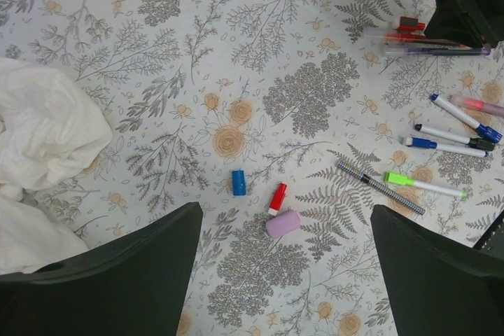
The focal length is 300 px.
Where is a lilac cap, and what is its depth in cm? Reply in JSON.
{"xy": [285, 223], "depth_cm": 36.7}
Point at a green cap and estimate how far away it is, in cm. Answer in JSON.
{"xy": [396, 178], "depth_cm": 38.0}
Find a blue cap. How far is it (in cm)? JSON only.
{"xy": [239, 192], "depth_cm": 36.9}
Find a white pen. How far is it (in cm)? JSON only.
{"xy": [417, 143], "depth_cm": 38.0}
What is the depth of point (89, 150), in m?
0.36
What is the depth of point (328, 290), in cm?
38.9
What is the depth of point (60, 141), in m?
0.34
